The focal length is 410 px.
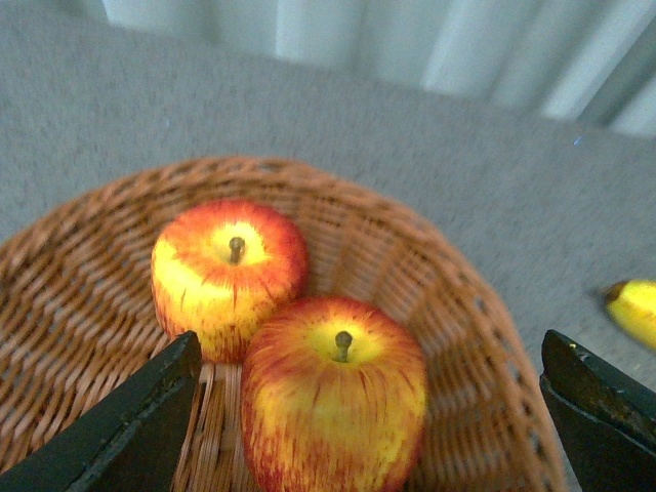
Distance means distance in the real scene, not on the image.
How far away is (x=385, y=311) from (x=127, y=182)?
0.470ft

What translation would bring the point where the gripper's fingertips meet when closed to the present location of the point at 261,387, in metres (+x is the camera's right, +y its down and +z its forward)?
(-0.032, 0.026, 0.041)

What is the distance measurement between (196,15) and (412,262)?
0.344 meters

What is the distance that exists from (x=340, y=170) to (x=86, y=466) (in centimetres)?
26.8

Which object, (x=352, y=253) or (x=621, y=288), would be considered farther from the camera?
(x=621, y=288)

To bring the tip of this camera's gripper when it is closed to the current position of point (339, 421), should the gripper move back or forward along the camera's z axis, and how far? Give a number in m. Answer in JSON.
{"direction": "forward", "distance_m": 0.032}

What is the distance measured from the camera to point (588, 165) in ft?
1.167

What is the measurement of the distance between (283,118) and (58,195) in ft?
0.564

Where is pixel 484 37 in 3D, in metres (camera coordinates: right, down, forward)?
(0.136, -0.186, 0.351)

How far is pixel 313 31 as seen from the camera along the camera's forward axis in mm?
363

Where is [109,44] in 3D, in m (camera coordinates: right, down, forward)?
(-0.197, -0.187, 0.365)

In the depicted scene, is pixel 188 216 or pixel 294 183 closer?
pixel 188 216

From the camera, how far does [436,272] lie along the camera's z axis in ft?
0.636

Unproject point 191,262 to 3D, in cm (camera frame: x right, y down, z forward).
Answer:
(-5.4, 0.4, 16.1)

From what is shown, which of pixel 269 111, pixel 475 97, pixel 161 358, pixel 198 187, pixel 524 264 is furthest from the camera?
pixel 475 97

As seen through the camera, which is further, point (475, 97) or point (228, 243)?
point (475, 97)

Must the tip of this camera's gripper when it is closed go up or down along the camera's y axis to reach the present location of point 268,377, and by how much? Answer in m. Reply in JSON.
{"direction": "down", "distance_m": 0.023}

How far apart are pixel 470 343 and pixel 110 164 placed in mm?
259

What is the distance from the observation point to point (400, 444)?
139 millimetres

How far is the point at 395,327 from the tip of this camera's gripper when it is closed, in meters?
0.082

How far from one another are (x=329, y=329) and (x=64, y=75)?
0.325 m

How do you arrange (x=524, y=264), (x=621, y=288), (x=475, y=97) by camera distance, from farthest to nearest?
1. (x=475, y=97)
2. (x=524, y=264)
3. (x=621, y=288)

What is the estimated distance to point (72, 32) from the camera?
0.369m

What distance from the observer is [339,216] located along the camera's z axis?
0.683 feet

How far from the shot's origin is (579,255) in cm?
29.4

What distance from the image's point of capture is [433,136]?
13.68 inches

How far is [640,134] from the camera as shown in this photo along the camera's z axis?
1.298ft
